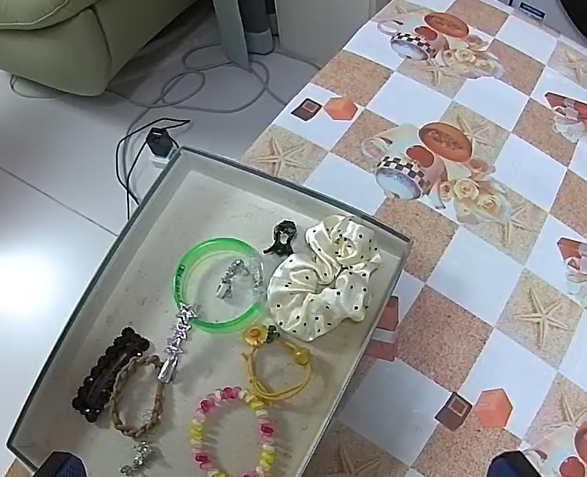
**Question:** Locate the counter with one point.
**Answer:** (565, 336)

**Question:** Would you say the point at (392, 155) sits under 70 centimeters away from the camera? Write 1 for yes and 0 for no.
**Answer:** 1

